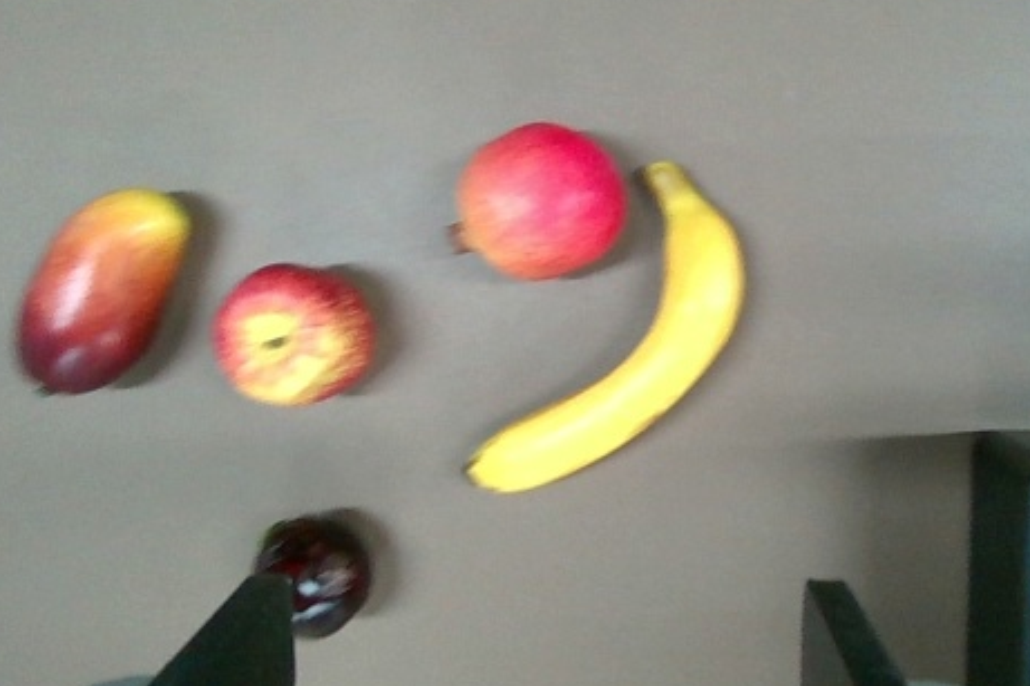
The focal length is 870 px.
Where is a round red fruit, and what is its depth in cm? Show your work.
Pixel: (544, 199)
Opposite edges: (456, 201), (626, 201)
Size in the image = 626 − 456 = 170 px
Physical size ≈ 8.0 cm
Distance from the camera = focal length × physical size ÷ size in the image = 870 × 8.0 ÷ 170 = 40.9 cm
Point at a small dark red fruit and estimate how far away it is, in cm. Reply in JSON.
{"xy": [309, 570], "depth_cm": 43.3}
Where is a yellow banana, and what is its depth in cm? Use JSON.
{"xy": [646, 349], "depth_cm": 42.6}
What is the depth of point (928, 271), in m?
0.439
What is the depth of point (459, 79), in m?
0.462
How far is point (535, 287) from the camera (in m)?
0.462
